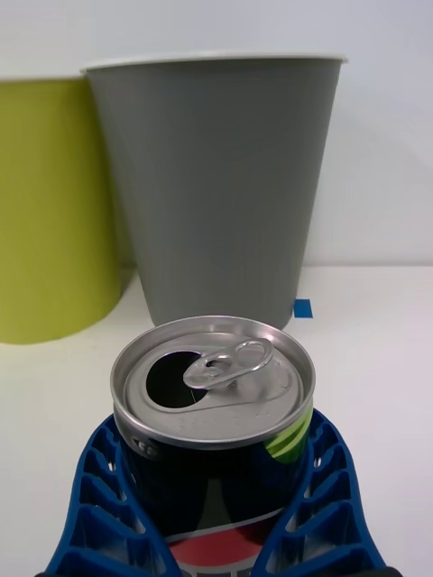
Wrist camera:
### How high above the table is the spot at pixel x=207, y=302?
2.1 in.

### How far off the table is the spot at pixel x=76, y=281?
2.2 in.

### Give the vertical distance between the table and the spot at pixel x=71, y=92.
8.5 in.

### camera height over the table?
8.2 in.

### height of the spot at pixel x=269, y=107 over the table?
7.9 in.

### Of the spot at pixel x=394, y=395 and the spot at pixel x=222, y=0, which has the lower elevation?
The spot at pixel x=394, y=395.

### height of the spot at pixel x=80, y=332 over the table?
0.0 in.

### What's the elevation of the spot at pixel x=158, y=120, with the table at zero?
7.7 in.

